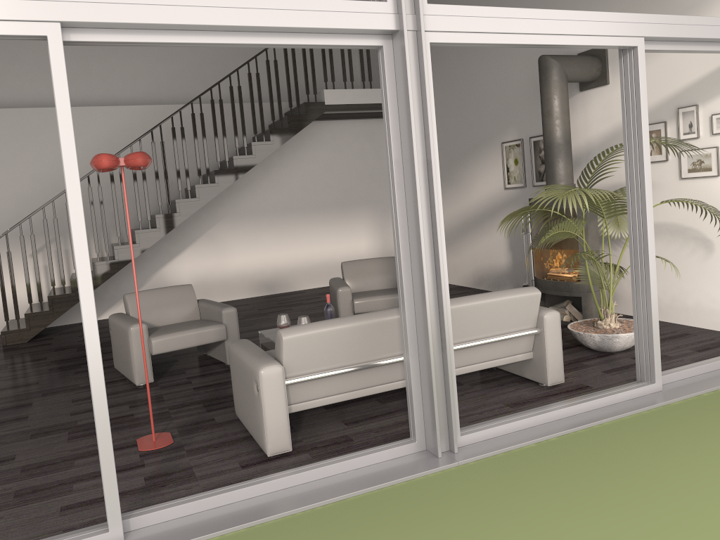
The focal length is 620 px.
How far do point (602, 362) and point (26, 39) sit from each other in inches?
167

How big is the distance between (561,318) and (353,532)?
403 cm

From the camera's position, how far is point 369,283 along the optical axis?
6819 millimetres

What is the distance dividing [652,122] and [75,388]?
5.63 m

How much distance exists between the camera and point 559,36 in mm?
3523

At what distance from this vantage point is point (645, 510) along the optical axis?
8.54ft

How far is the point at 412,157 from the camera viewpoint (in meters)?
3.15

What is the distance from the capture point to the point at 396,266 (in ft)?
10.9

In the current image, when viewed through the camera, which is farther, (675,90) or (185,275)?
(185,275)

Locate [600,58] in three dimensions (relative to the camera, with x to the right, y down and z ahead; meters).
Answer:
(2.37, -1.85, 6.15)

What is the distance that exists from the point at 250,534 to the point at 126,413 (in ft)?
7.21

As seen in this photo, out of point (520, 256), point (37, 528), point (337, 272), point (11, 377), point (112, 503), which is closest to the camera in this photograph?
point (112, 503)

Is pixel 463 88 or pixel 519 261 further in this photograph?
pixel 463 88

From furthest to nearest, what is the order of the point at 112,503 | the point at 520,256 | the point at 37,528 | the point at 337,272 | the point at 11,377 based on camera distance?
the point at 337,272 > the point at 520,256 > the point at 11,377 > the point at 37,528 > the point at 112,503

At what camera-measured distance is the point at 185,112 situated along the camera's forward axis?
923 centimetres

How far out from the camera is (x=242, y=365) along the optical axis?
12.2 ft

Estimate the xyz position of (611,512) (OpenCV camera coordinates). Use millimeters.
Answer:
(1056, 1119, 2618)

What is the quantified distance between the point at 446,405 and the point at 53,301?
6148 mm

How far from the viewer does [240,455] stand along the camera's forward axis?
11.7ft

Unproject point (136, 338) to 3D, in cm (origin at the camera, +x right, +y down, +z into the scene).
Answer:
(-183, 76, 510)

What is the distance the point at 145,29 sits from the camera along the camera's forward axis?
107 inches

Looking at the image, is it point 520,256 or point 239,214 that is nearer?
point 520,256

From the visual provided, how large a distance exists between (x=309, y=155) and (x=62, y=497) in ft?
24.2
